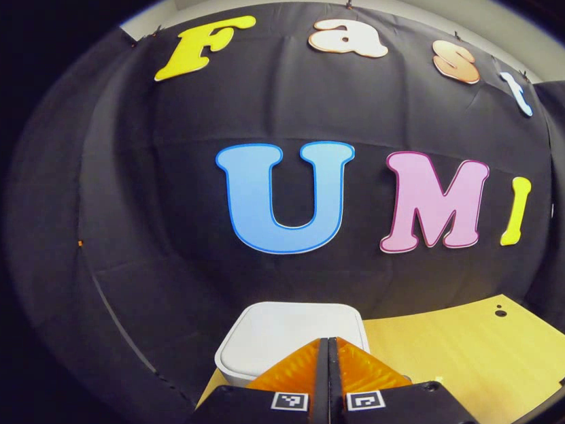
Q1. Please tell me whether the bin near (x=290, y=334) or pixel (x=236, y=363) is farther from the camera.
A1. the bin near (x=290, y=334)

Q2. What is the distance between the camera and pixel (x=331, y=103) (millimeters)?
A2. around 478 millimeters

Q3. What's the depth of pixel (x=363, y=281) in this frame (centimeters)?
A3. around 58.5 centimeters

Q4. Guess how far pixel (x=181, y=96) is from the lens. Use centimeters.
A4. around 49.0 centimeters

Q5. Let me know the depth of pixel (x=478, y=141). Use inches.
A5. around 17.2 inches

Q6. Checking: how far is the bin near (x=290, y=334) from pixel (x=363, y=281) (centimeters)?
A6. around 38.4 centimeters

